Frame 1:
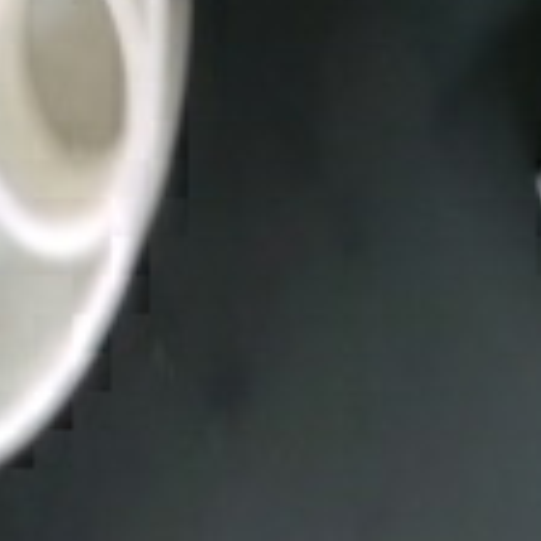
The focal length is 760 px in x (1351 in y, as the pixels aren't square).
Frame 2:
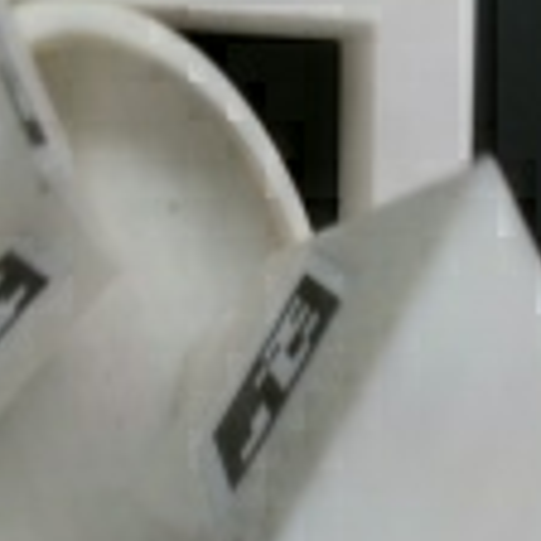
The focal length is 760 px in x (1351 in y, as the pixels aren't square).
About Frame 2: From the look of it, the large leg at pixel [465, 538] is 8.2 cm from the camera.
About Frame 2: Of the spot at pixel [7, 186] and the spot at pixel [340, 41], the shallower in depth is the spot at pixel [7, 186].
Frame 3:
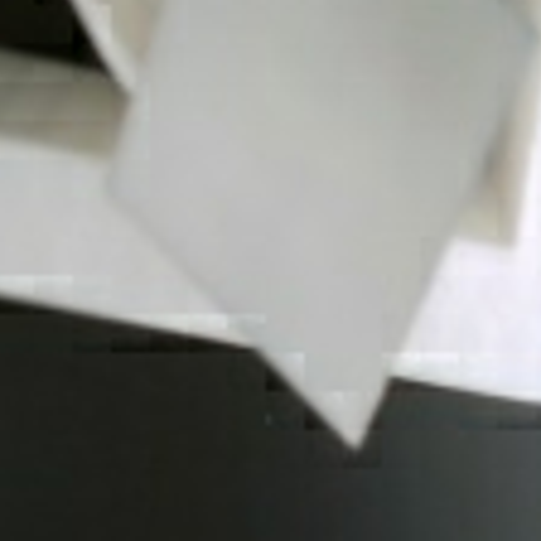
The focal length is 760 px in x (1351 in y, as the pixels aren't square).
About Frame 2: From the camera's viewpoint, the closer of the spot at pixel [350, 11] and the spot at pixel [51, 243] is the spot at pixel [51, 243].
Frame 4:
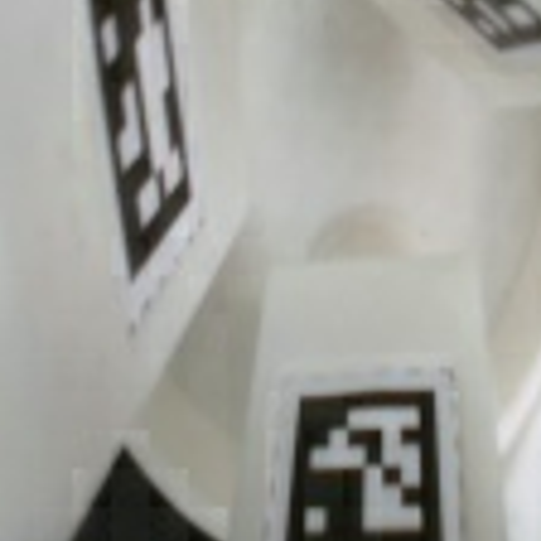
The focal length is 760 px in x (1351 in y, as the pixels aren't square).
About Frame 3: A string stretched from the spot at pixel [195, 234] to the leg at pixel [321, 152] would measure 1.6 cm.
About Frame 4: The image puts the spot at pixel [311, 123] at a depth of 15.2 cm.
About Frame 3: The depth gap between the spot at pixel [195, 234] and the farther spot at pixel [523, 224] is 6.6 cm.
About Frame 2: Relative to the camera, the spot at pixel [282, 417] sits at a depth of 9.6 cm.
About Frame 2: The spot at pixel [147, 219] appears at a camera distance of 16.5 cm.
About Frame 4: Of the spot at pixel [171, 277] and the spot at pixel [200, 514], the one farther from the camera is the spot at pixel [200, 514].
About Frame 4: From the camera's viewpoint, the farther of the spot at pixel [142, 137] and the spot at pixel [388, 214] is the spot at pixel [388, 214].
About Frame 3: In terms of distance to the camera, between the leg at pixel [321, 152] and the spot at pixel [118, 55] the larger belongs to the spot at pixel [118, 55].
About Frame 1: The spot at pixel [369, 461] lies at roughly 16.9 cm from the camera.
